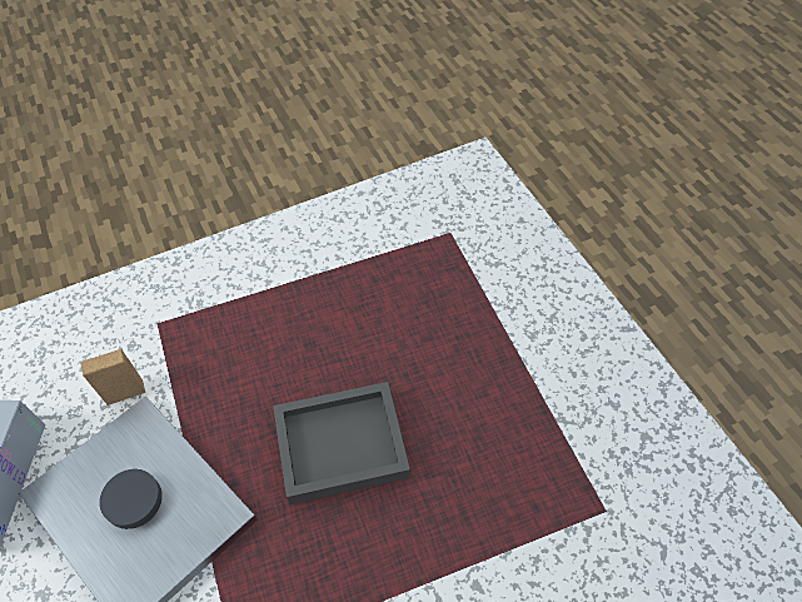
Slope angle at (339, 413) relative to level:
1 degree
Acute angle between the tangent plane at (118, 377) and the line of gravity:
0 degrees
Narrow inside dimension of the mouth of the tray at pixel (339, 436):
73 mm
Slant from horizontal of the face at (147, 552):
0 degrees
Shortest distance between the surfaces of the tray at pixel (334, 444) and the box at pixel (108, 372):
133 mm
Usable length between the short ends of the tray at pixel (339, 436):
92 mm
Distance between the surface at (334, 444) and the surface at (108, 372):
216 mm
